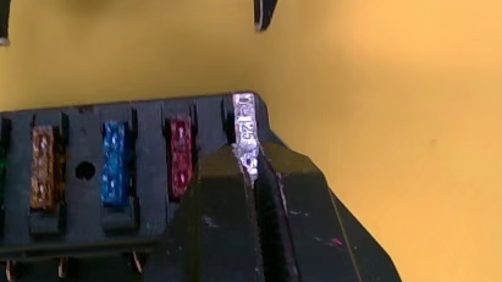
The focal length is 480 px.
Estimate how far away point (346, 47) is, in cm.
15.0
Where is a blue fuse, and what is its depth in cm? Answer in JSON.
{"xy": [116, 144], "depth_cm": 10.9}
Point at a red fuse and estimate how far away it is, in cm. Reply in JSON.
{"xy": [182, 165], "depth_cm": 10.8}
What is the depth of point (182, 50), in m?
0.152
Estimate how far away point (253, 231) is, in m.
0.066
